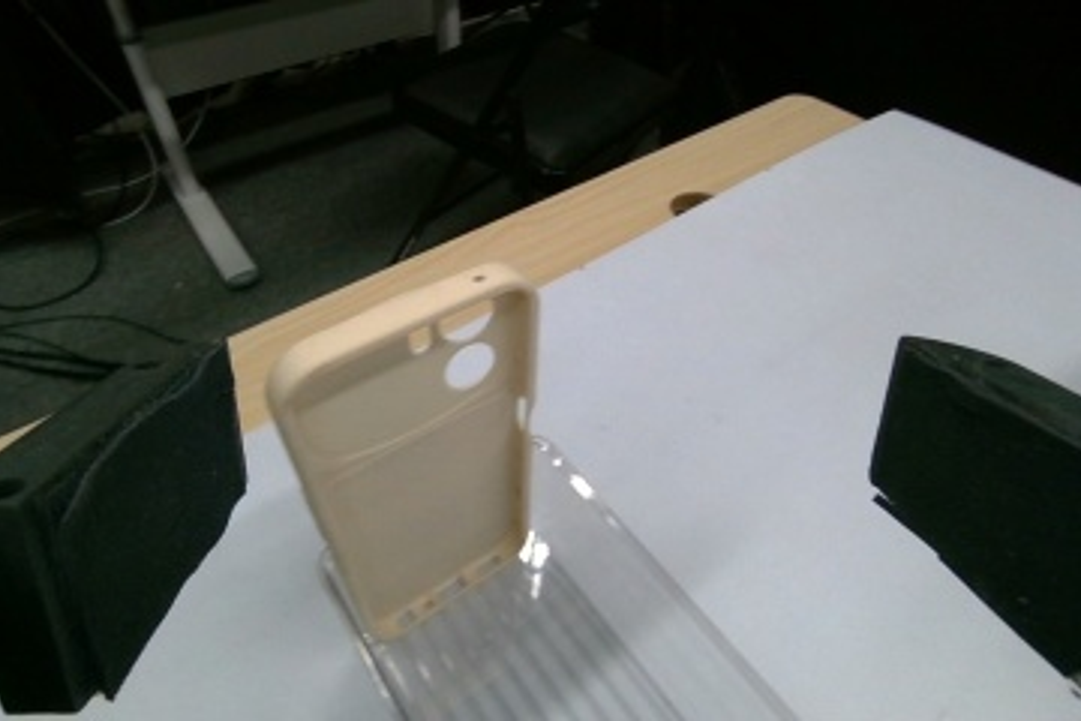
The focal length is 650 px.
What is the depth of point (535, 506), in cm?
32.2
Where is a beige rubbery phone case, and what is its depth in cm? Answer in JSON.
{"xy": [397, 389], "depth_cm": 19.3}
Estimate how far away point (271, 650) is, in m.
0.274
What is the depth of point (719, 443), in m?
0.351
